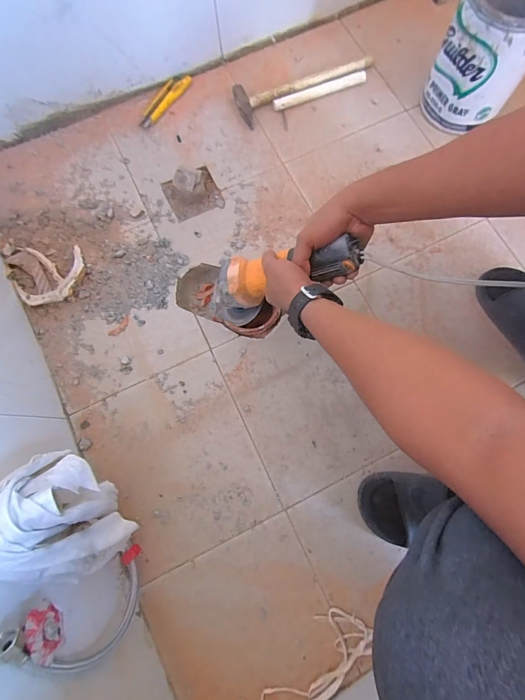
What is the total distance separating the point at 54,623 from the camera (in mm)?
346

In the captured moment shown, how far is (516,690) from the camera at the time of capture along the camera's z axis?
142 mm

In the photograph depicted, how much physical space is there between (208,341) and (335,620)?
0.485m

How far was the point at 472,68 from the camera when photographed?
592 mm

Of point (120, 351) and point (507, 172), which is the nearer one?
point (507, 172)

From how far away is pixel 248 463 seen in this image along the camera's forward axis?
1.871ft

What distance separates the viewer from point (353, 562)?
0.524 meters

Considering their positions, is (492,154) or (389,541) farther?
(389,541)

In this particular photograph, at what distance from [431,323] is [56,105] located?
0.904m

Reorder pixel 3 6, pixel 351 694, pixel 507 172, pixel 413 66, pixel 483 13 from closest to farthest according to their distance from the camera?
pixel 507 172, pixel 351 694, pixel 483 13, pixel 3 6, pixel 413 66

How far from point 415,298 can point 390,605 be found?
534 mm

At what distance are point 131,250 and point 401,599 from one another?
0.683 metres

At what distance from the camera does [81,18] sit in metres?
0.640

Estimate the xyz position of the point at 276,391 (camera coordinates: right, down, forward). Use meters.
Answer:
(0.026, 0.074, 0.596)

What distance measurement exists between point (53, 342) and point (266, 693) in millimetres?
666

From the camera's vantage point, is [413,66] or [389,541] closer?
[389,541]

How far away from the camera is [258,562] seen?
533mm

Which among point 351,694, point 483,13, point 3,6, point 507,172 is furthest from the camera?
point 3,6

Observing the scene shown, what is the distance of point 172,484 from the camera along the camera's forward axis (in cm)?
56.8

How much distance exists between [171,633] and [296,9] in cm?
123.8

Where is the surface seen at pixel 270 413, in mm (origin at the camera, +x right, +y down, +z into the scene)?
(14, 112, 589)

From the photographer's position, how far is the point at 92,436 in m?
0.593

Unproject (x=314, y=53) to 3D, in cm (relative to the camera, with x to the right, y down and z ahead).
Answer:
(12.2, -68.6, 78.5)
